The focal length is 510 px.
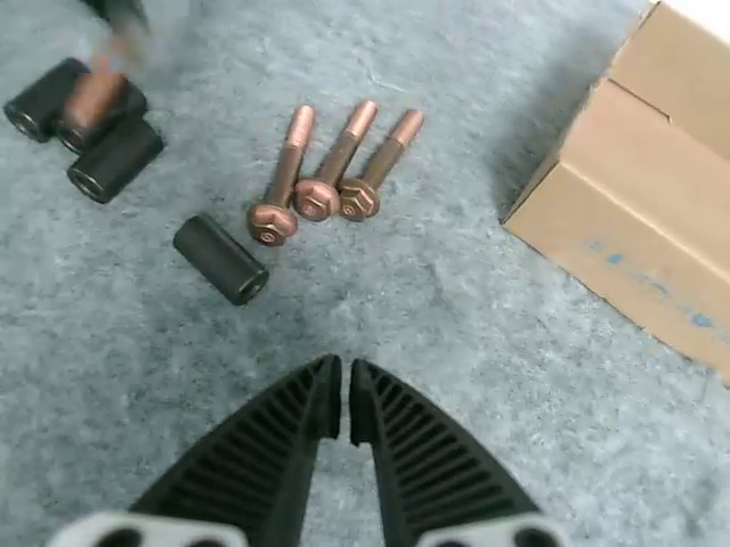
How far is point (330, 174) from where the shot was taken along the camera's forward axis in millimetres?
220

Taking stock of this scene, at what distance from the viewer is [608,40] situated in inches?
13.11

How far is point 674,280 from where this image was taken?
212 millimetres

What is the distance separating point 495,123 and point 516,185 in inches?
1.53

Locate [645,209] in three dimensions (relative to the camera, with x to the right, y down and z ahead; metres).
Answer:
(0.141, -0.034, 0.274)

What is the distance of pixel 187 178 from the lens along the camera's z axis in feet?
0.70

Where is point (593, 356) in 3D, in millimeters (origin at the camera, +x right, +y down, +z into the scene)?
(95, 36, 227)

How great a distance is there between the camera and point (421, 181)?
0.802 ft

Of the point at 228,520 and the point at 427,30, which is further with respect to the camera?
the point at 427,30

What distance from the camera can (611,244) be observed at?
0.708 feet

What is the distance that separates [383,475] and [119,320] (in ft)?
0.43

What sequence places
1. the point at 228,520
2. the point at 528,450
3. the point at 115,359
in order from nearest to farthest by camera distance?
the point at 228,520, the point at 115,359, the point at 528,450

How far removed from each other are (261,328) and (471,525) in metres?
0.13

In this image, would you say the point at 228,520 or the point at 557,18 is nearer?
the point at 228,520

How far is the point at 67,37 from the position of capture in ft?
0.75

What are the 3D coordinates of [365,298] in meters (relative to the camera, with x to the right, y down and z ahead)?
(-0.005, 0.010, 0.211)

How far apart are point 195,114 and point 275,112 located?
3.5 cm

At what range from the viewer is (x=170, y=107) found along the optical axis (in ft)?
0.74

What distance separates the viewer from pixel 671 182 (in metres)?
0.29

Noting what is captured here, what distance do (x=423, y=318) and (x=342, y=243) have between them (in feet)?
0.15

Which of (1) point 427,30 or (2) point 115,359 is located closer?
(2) point 115,359

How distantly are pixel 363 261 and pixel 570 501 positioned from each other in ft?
0.41

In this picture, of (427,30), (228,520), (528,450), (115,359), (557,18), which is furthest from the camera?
(557,18)
